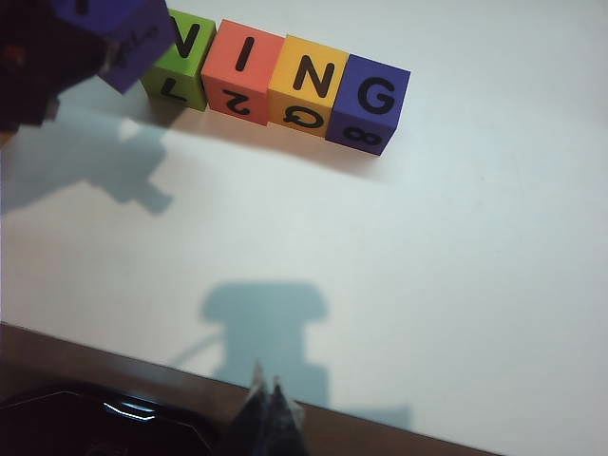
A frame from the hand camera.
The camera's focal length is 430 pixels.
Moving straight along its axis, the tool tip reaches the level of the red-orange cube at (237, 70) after 27.7 cm.
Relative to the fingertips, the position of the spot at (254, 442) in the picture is lower.
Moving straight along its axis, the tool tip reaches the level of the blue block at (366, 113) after 26.4 cm.
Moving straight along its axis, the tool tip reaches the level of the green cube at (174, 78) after 27.6 cm.
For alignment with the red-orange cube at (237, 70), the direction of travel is left.
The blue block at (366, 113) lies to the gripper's right.
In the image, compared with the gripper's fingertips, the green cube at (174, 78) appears higher.
